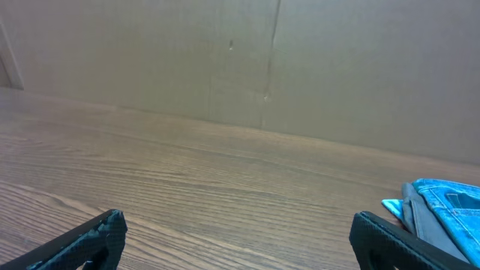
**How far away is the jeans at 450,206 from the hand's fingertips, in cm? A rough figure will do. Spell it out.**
thirty-seven centimetres

